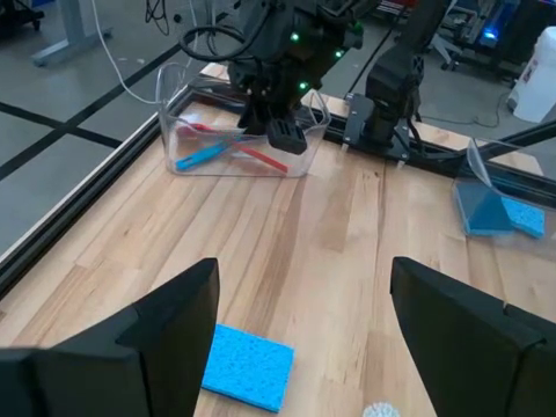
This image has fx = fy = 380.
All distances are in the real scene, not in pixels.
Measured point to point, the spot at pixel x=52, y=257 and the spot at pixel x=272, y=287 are 10.2 in apart.
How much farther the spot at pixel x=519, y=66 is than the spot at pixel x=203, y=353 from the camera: 140.7 in.
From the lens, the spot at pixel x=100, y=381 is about 1.8 in away.
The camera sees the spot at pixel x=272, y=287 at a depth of 17.9 in.
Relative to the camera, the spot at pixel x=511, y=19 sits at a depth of 136.7 in.
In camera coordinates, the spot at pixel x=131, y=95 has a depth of 89.9 in.
